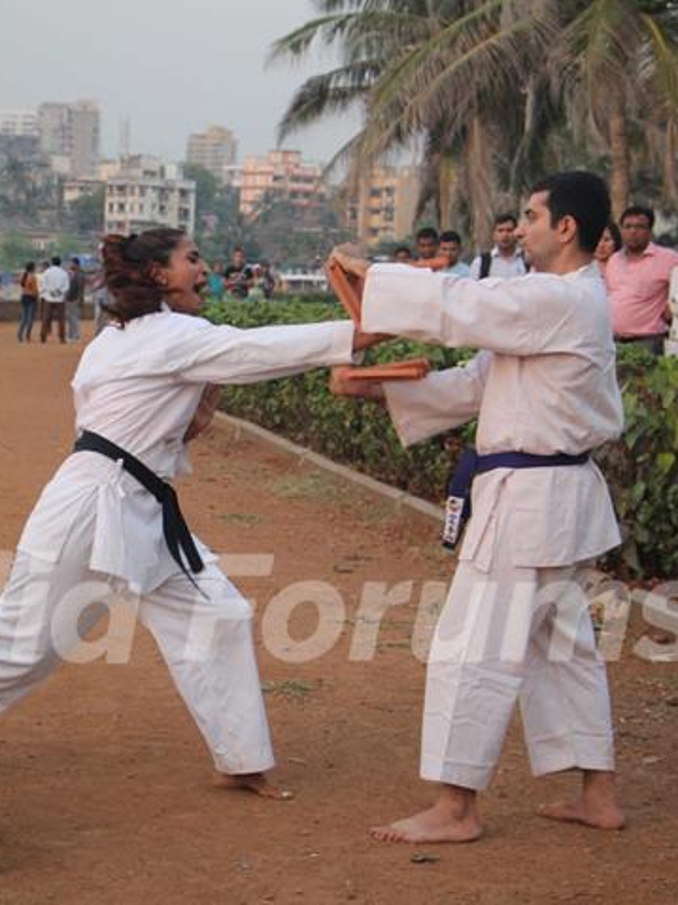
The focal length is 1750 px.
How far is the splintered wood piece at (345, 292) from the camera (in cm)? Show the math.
Edges: (328, 261), (361, 316)
Real size: about 19.6 cm
Size in pixels = sqrt((361 - 328)^2 + (316 - 261)^2) = 64 px
Distance = focal length * real size / size in pixels = 1750 * 19.6 / 64 = 535.9 cm
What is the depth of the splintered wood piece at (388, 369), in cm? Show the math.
Edges: (335, 377), (430, 368)
Real size: about 29.2 cm
Size in pixels = sqrt((430 - 335)^2 + (377 - 368)^2) = 95 px
Distance = focal length * real size / size in pixels = 1750 * 29.2 / 95 = 537.9 cm
